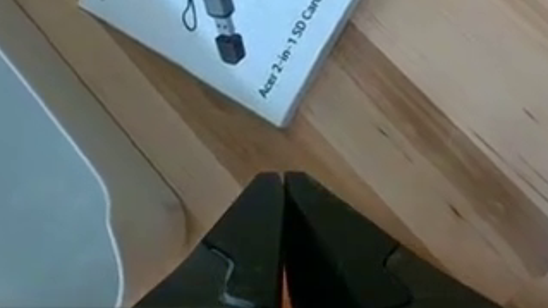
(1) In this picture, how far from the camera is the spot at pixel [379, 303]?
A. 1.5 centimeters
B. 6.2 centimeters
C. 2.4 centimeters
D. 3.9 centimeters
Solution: B
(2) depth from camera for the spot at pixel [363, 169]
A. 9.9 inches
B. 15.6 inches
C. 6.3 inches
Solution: A
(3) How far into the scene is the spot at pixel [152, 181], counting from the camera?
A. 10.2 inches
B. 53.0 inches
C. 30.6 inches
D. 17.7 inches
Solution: A
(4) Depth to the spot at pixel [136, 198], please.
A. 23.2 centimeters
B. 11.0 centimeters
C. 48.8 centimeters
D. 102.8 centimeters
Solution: A
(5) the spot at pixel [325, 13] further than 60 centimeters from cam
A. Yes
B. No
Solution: B
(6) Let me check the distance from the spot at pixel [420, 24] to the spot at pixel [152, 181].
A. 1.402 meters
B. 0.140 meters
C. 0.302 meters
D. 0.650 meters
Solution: B
